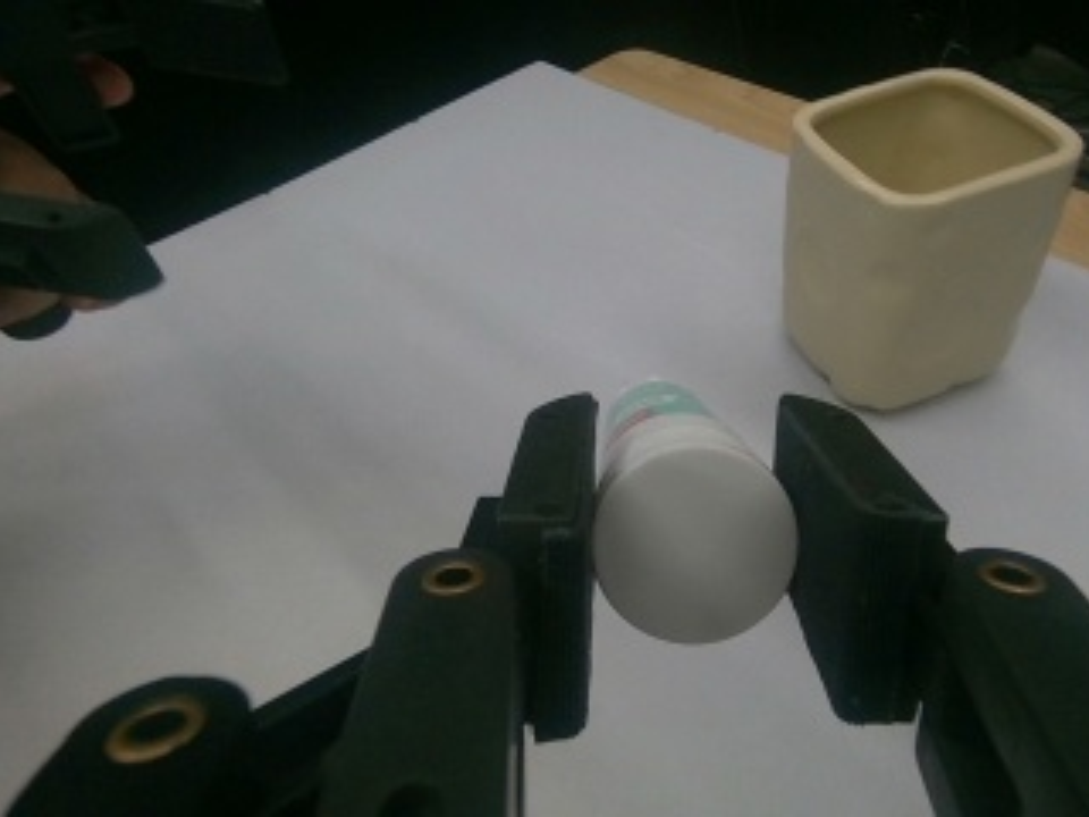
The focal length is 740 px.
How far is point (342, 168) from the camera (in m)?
0.529
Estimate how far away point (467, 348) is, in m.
0.379
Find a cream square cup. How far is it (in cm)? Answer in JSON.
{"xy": [920, 233], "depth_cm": 24.4}
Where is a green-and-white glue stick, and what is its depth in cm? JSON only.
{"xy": [689, 525], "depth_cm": 8.3}
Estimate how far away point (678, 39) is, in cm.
139.8
